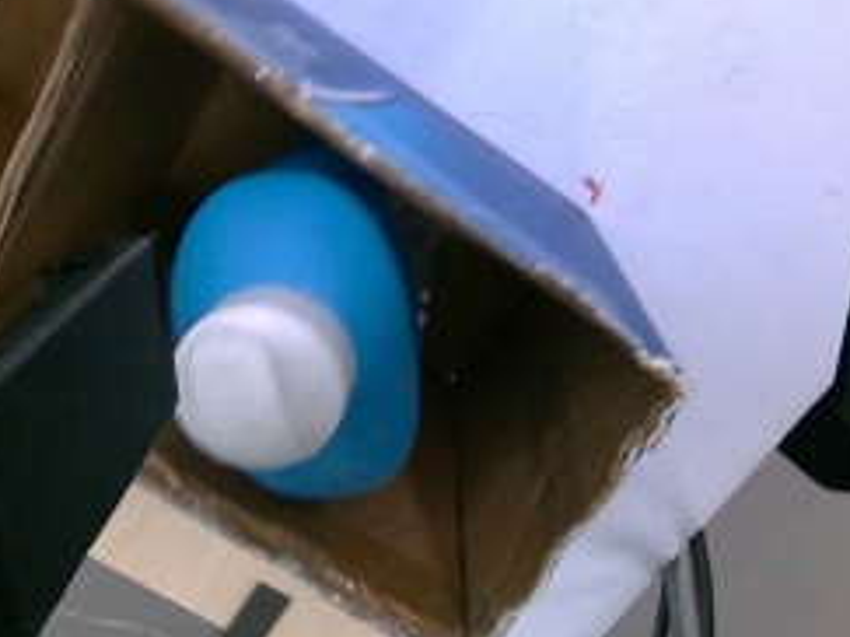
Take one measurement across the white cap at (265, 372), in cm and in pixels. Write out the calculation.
Real size: about 3.2 cm
Endpoints: (265, 288), (265, 467)
Size in pixels = 467 - 288 = 179 px
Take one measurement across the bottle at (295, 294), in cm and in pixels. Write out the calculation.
Real size: about 7.5 cm
Endpoints: (295, 155), (295, 495)
Size in pixels = 495 - 155 = 340 px
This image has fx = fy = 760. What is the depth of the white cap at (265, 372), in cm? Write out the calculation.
Distance = focal length * real size / size in pixels = 760 * 3.2 / 179 = 13.6 cm
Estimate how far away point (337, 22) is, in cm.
31.0
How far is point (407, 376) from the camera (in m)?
0.166
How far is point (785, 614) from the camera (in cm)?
78.2
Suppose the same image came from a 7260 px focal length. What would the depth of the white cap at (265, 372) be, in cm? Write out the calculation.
Distance = focal length * real size / size in pixels = 7260 * 3.2 / 179 = 129.8 cm
